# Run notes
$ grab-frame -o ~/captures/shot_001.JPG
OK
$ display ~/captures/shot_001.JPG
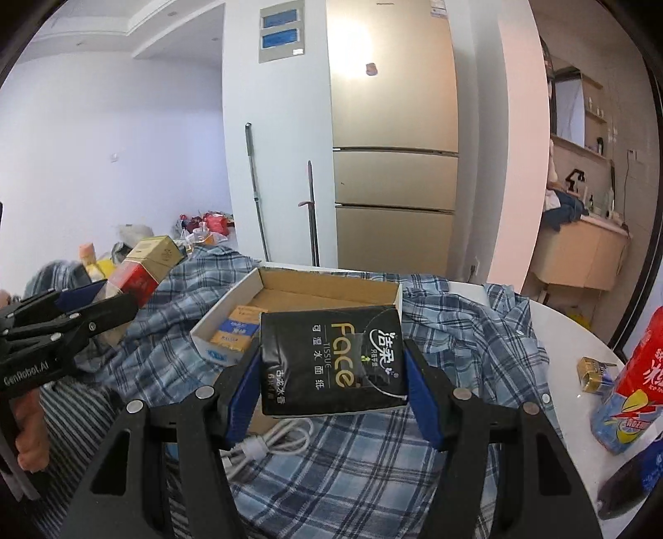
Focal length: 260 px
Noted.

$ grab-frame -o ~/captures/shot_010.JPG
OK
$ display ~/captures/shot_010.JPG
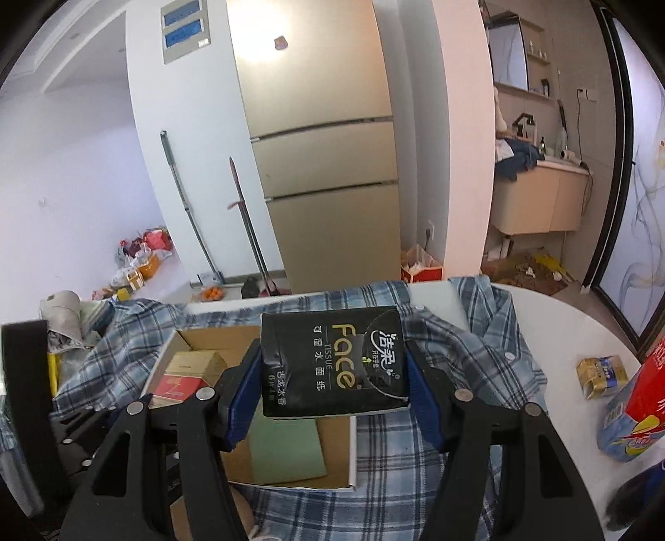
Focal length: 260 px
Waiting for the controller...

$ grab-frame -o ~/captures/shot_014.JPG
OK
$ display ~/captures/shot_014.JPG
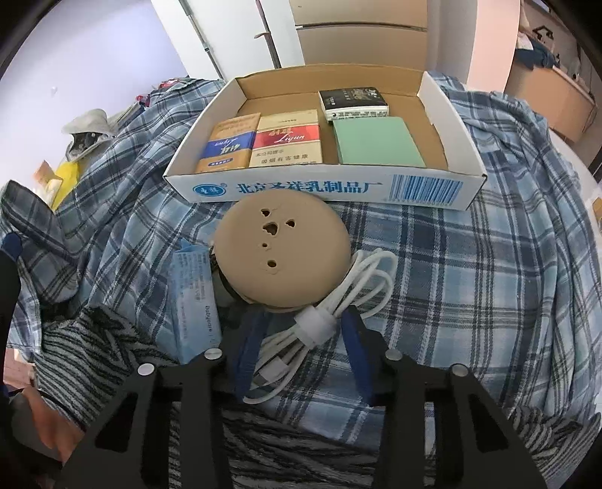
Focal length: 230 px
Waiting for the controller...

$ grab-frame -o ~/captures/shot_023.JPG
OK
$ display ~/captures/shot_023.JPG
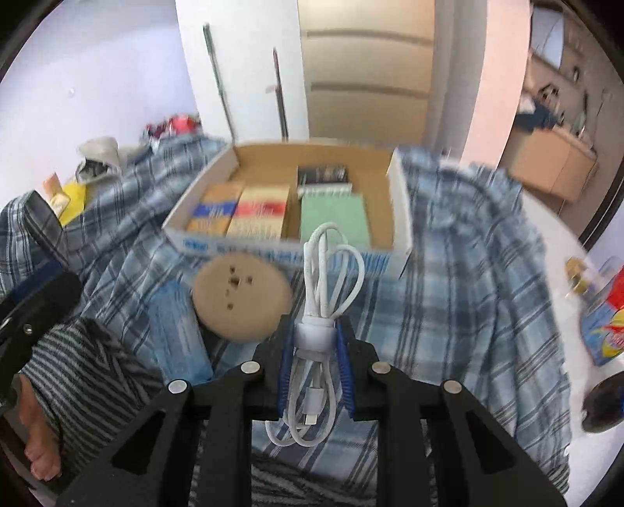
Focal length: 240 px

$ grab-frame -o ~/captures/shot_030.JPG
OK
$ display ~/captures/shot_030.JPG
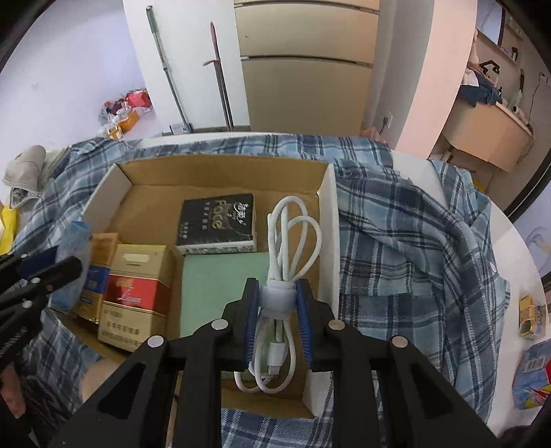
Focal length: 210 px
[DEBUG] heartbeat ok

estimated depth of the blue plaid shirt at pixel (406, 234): 163 millimeters
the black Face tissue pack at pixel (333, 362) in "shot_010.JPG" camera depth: 103 millimeters
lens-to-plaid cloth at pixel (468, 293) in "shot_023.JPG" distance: 197 millimeters
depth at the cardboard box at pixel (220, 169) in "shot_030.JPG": 188 millimeters
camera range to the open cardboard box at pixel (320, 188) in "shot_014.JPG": 150 millimeters
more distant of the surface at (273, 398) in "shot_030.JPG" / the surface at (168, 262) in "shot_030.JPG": the surface at (168, 262) in "shot_030.JPG"
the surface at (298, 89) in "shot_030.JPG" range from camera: 724 millimeters
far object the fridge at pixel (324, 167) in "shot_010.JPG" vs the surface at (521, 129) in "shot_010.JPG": the surface at (521, 129) in "shot_010.JPG"
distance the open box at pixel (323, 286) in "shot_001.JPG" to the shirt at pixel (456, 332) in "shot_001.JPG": 212 millimeters
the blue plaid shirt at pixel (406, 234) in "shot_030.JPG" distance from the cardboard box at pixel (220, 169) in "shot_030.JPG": 180 millimeters
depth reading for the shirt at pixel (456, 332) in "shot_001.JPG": 308 millimeters
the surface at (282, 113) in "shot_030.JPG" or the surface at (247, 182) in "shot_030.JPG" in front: the surface at (247, 182) in "shot_030.JPG"
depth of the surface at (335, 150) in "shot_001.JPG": 971 millimeters
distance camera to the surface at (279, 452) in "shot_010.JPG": 198 millimeters
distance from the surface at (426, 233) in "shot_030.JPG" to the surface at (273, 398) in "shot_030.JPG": 177 millimeters
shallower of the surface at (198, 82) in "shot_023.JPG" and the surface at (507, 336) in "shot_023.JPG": the surface at (507, 336) in "shot_023.JPG"
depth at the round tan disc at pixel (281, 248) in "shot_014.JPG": 129 millimeters
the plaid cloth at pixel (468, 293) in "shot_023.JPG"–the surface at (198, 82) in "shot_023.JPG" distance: 1881 millimeters
